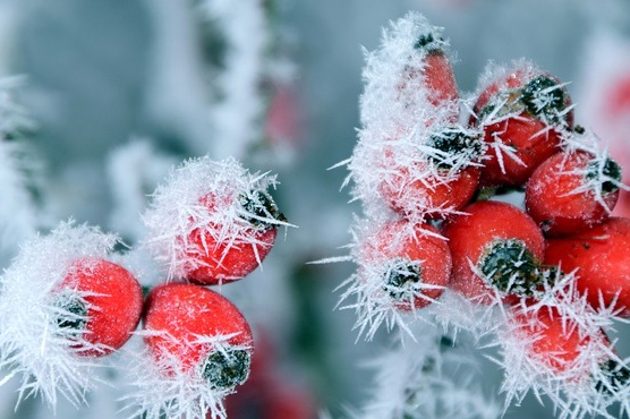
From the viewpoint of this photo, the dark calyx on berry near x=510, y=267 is 12.3 cm away.
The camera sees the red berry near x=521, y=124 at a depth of 13.2 cm.
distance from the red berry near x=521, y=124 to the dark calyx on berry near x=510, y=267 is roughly 1.9 cm
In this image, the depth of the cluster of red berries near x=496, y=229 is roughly 12.7 cm.
